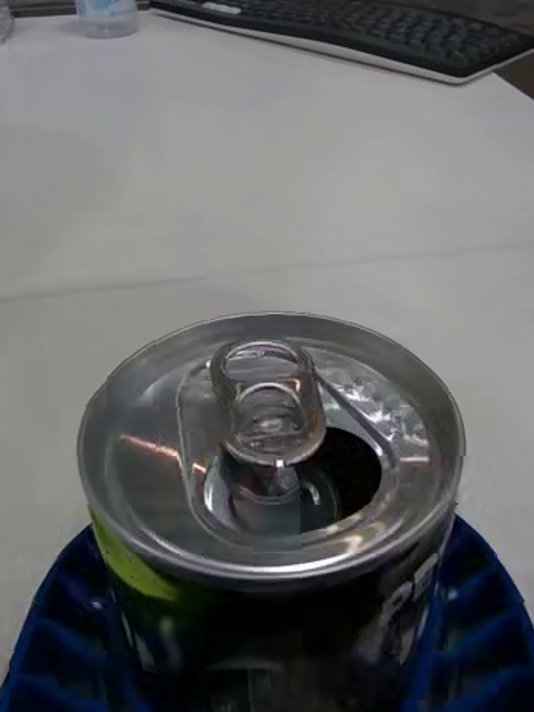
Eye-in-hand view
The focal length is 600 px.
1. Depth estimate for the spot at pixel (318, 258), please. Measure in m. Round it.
0.30 m
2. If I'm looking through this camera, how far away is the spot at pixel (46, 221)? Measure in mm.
334 mm
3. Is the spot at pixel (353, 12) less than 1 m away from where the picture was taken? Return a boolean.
true
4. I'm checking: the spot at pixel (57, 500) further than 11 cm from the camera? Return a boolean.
true
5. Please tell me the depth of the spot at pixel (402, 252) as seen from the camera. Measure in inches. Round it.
12 in
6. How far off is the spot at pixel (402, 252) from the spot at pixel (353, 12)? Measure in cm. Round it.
42 cm
